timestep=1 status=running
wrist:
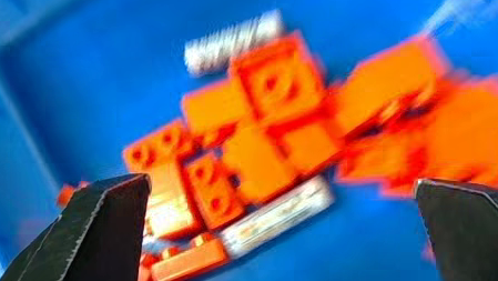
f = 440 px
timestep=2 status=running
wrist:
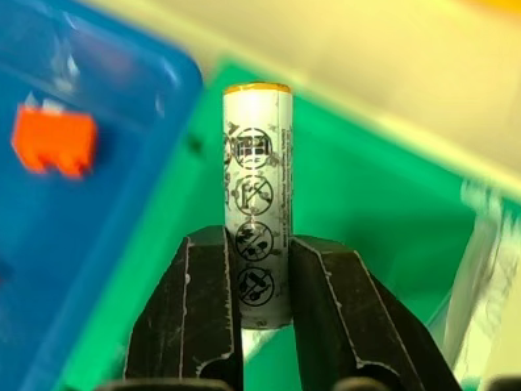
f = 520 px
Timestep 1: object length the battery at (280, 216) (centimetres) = 5
